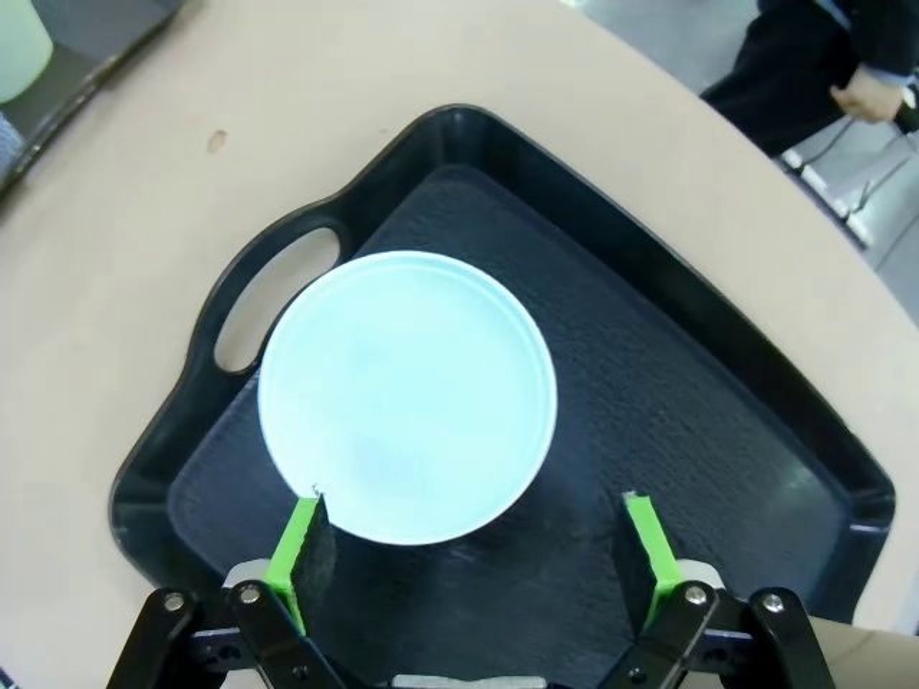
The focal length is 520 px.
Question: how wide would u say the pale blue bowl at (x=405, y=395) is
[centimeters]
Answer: around 11.3 centimeters

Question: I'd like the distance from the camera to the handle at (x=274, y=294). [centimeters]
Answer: around 24.8 centimeters

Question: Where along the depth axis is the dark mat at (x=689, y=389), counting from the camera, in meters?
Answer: around 0.269 meters

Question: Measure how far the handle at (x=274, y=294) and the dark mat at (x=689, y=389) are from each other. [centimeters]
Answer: around 22.5 centimeters

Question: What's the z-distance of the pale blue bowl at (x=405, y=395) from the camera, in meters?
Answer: around 0.191 meters

